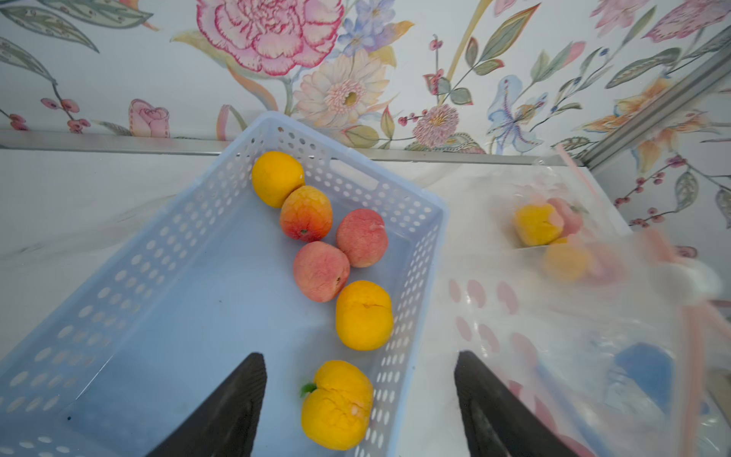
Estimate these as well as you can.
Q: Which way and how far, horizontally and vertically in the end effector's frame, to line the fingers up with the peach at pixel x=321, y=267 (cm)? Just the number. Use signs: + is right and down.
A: [-4.1, 6.6]
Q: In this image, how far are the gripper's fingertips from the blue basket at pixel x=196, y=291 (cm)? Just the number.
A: 24.4
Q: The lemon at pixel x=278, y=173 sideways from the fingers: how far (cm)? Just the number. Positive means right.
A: -9.6
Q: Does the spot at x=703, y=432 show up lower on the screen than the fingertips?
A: yes
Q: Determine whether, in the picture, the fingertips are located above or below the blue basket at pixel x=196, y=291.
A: below
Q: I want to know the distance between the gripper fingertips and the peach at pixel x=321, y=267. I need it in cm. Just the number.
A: 16.8
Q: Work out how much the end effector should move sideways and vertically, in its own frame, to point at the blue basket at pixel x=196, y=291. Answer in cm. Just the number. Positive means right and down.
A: [-17.3, 9.2]
